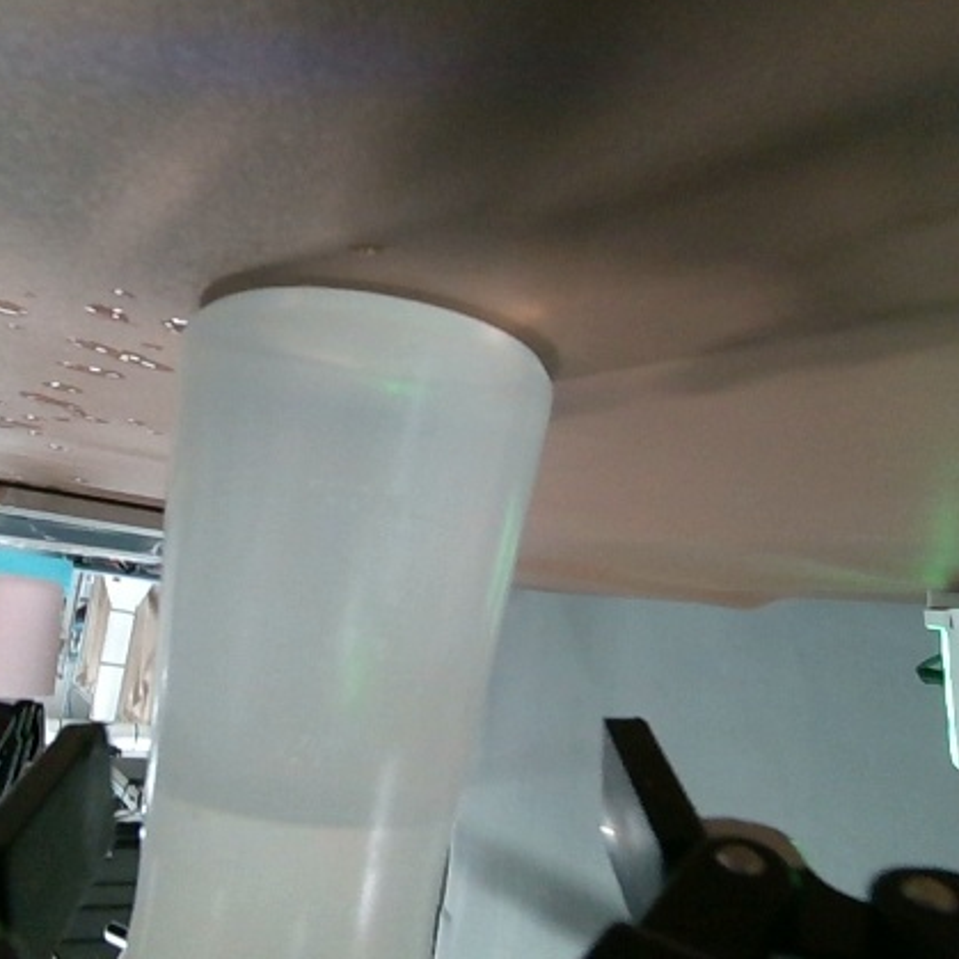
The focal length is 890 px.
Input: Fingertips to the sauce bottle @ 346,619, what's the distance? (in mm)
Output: 39 mm.
